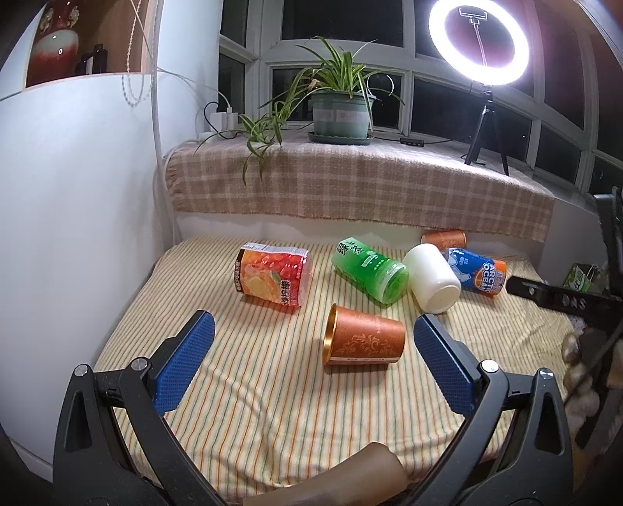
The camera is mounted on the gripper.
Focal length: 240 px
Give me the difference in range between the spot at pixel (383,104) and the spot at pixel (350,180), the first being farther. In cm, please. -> approx. 58.3 centimeters
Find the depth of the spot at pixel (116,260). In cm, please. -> approx. 34.1 centimeters
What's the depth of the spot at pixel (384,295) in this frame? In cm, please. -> approx. 32.5 centimeters
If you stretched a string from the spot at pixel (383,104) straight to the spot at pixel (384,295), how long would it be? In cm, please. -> approx. 106.4 centimeters
